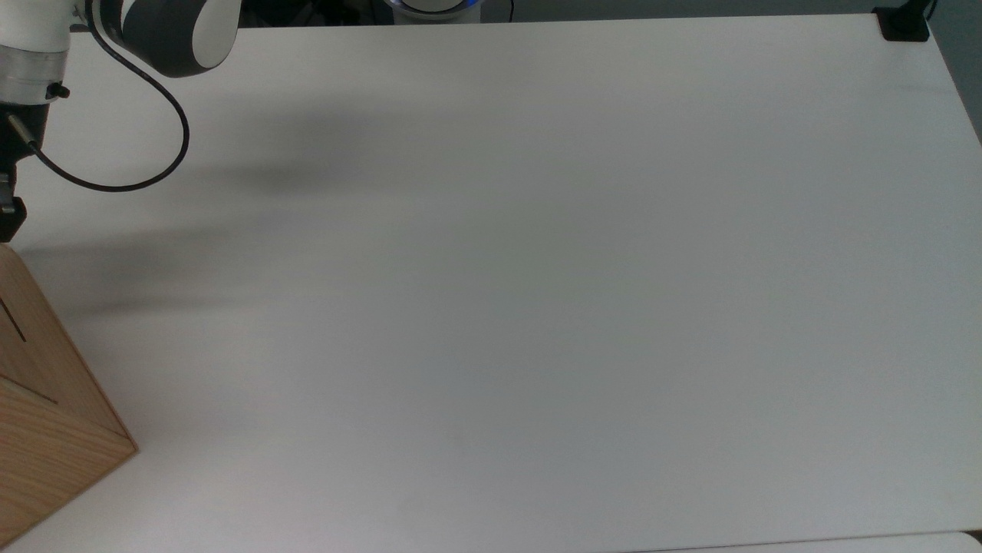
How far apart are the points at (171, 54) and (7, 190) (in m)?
0.184
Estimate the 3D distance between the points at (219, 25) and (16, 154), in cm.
20.4
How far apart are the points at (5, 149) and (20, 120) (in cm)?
2.8
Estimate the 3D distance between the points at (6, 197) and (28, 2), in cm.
16.9
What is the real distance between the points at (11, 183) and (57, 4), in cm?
16.3
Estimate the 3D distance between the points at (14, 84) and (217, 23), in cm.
16.4
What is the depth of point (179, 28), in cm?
57.0
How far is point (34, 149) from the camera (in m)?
0.600
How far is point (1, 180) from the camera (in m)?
0.588
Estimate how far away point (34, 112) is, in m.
0.581
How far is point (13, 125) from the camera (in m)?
0.569
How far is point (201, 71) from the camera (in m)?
0.616
